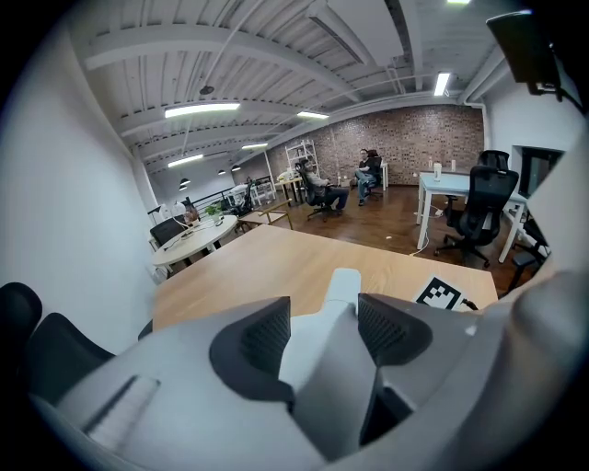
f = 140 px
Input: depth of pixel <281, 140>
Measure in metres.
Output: Its depth is about 4.89m.
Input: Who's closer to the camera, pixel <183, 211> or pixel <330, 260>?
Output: It looks like pixel <330, 260> is nearer.
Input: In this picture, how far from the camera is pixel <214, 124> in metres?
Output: Roughly 2.94m from the viewpoint.
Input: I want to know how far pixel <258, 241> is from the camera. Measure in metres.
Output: About 0.78m from the camera.
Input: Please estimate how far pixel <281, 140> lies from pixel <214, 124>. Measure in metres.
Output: Somewhere around 2.63m.
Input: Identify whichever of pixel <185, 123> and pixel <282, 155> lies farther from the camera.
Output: That would be pixel <282, 155>.
